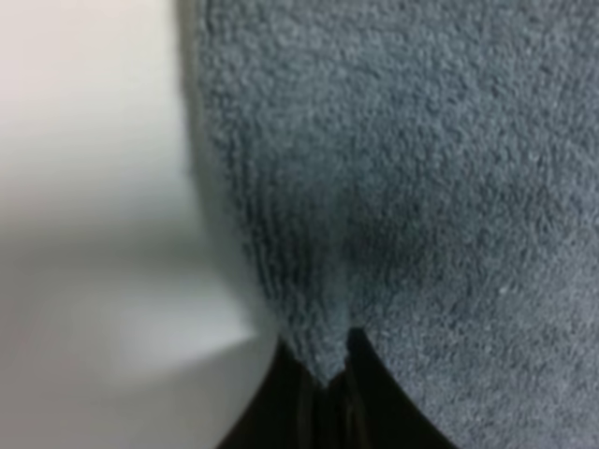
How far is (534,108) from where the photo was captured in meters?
0.094

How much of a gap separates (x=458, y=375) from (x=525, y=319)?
0.017 m

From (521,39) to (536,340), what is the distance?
0.191 feet

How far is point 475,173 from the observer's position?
0.316 feet

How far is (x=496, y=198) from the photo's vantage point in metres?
0.099

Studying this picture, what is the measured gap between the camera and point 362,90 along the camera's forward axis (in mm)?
89

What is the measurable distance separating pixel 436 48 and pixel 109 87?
0.166 feet

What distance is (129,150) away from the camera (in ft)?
0.305

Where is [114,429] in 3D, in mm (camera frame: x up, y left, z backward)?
(-40, 37, -113)

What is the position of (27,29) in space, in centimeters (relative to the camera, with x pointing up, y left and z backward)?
(2.9, 4.0, -8.4)

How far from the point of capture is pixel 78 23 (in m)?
0.084

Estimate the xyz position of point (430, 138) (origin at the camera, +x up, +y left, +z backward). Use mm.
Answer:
(14, -21, -93)

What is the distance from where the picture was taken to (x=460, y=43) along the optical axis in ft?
0.290

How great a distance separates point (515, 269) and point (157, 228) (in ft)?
0.212

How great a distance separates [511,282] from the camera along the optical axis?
0.348 ft

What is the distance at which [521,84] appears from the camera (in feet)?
0.302

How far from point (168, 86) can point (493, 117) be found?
5.2 centimetres

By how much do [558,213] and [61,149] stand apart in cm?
8.5
